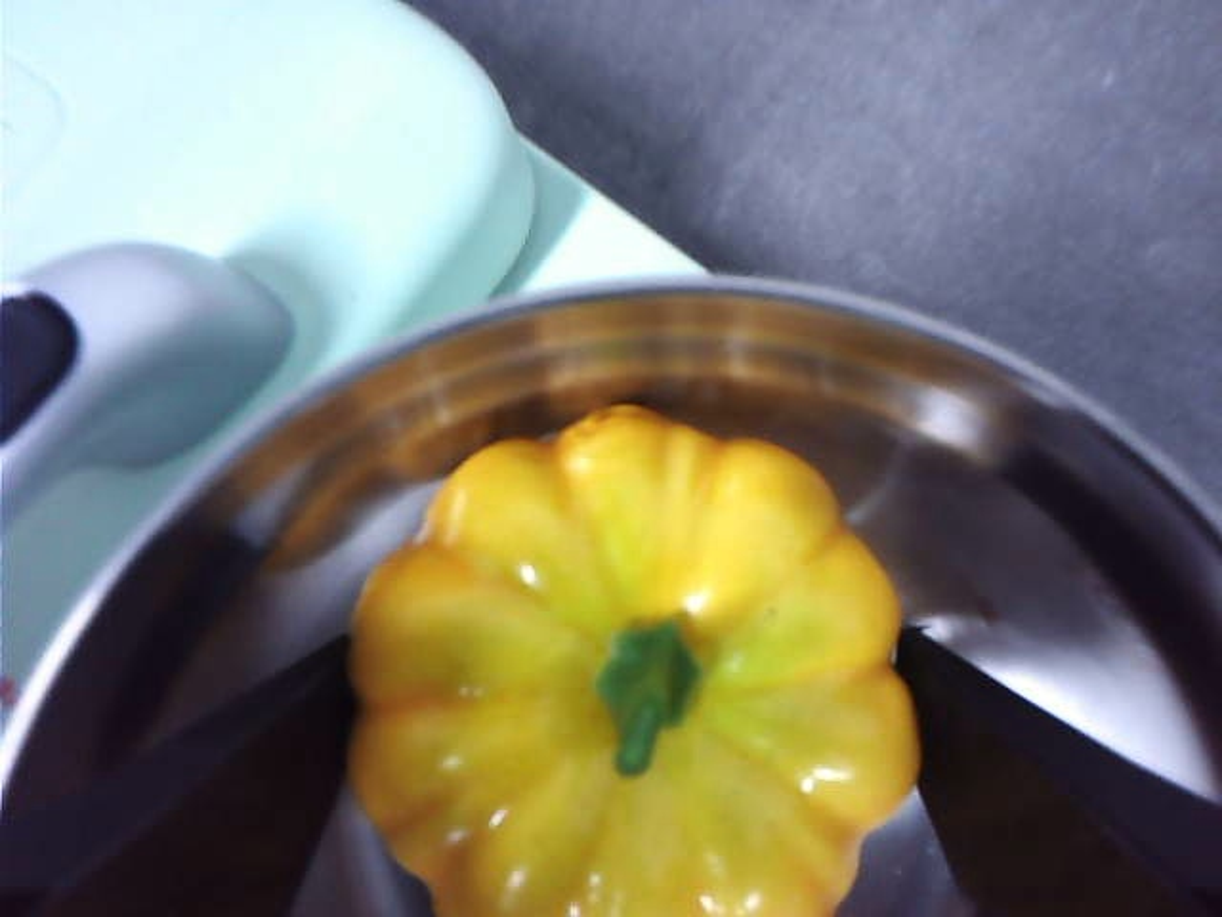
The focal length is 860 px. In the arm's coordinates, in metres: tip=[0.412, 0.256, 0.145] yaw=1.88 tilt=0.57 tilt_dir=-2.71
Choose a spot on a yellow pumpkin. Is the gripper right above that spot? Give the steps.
Yellow pumpkin: at (631, 554)
Where the gripper would land: (632, 662)
Gap right in the image: about 0.001 m
Gap up in the image: about 0.013 m
Image right, in the arm's axes = (cos(yaw), sin(yaw)) = (cos(1.88), sin(1.88)) = (-0.304, 0.953)
Image up, in the arm's axes = (-sin(yaw), cos(yaw)) = (-0.953, -0.304)
Move = gap right * image right + gap up * image up = 0.001 * (-0.304, 0.953) + 0.013 * (-0.953, -0.304) = (-0.013, -0.003) m
New position = tip + move = (0.412, 0.256) + (-0.013, -0.003) = (0.399, 0.253) m
Distance to move = sqrt((-0.013)^2 + (-0.003)^2) = 0.013 m
Lined up (within 0.02 m)? 0.013 < 0.02, so yes
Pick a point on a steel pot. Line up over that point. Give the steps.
Steel pot: at (764, 365)
Where the gripper would land: (632, 662)
Gap right in the image: about 0.019 m
Gap up in the image: about 0.039 m
Image right, in the arm's axes = (cos(yaw), sin(yaw)) = (cos(1.88), sin(1.88)) = (-0.304, 0.953)
Image up, in the arm's axes = (-sin(yaw), cos(yaw)) = (-0.953, -0.304)
Move = gap right * image right + gap up * image up = 0.019 * (-0.304, 0.953) + 0.039 * (-0.953, -0.304) = (-0.043, 0.006) m
New position = tip + move = (0.412, 0.256) + (-0.043, 0.006) = (0.369, 0.262) m
Distance to move = sqrt((-0.043)^2 + 0.006^2) = 0.043 m
Lined up to begin with (within 0.02 m)? 0.043 >= 0.02, so no
